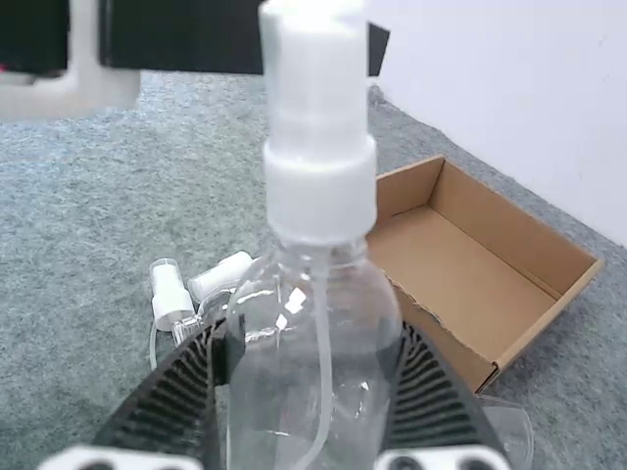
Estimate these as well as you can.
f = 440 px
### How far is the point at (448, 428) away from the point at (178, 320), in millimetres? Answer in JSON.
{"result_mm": 209}

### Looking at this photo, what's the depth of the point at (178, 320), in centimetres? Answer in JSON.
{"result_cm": 26.2}

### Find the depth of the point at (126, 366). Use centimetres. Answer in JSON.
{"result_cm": 24.4}

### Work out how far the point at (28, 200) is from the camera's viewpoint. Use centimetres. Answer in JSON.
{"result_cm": 32.5}

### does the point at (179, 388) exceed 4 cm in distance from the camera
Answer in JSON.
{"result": true}

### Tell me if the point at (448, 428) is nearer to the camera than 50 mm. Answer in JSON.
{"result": false}

